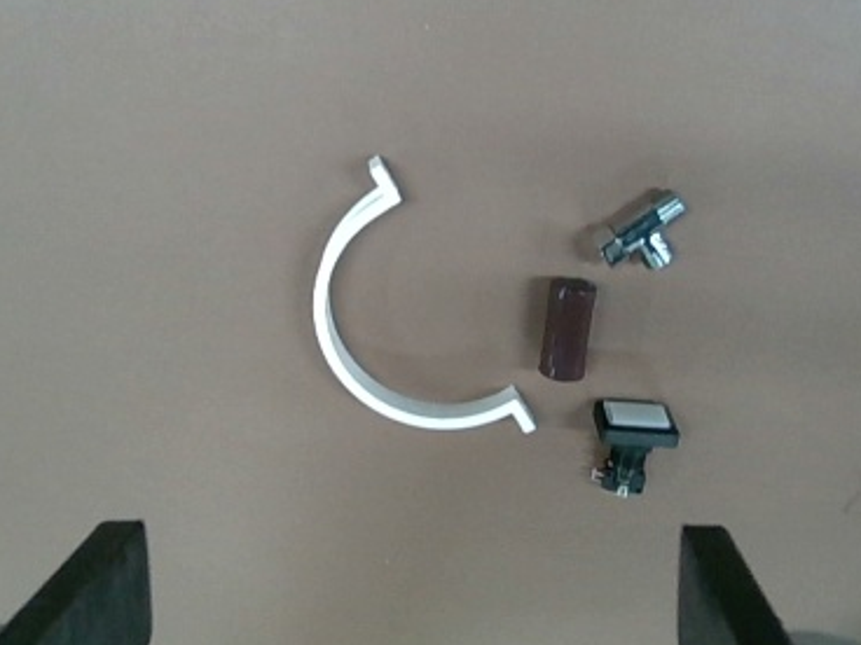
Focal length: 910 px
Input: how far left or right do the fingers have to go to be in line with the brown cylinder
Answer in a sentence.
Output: Compared with the fingertips, the brown cylinder sits off to the side by 70 millimetres right.
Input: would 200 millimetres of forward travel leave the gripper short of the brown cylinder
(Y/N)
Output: Y
